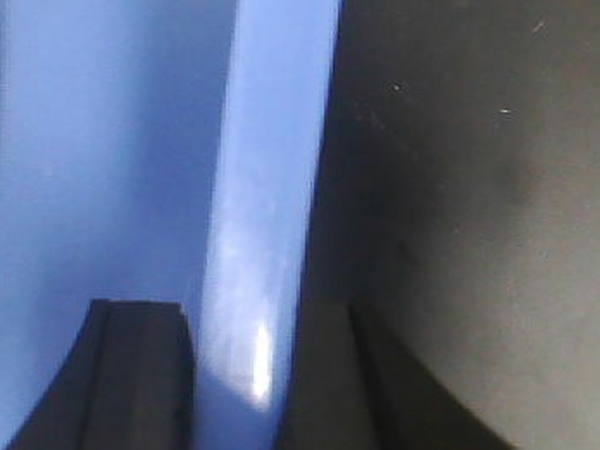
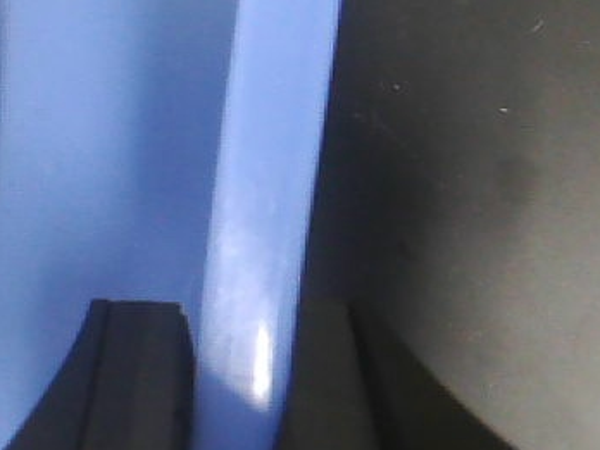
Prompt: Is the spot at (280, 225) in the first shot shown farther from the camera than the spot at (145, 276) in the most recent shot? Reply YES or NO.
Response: NO

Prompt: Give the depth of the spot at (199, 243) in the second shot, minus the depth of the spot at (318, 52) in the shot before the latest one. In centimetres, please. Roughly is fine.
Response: 6cm

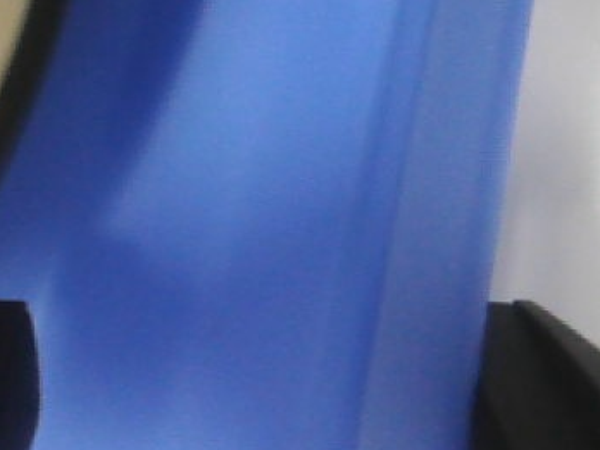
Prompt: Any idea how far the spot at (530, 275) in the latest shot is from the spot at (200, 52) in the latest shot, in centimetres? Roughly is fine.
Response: 8cm

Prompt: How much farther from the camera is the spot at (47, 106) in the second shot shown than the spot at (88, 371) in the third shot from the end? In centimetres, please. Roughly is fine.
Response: 7cm

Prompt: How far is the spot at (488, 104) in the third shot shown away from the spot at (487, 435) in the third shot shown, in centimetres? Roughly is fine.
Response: 4cm

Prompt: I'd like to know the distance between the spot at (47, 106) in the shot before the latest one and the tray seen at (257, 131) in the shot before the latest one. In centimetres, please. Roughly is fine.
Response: 8cm

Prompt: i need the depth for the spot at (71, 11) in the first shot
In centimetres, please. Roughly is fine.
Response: 16cm

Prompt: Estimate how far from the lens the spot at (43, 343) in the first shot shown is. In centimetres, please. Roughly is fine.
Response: 16cm

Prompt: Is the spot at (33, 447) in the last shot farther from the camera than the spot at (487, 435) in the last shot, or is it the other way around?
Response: the spot at (33, 447) in the last shot

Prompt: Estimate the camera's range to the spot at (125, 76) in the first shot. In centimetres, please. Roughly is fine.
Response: 16cm

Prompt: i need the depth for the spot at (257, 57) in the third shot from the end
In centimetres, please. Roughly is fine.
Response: 10cm

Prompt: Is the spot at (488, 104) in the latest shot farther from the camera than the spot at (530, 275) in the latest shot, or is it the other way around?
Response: the spot at (530, 275) in the latest shot

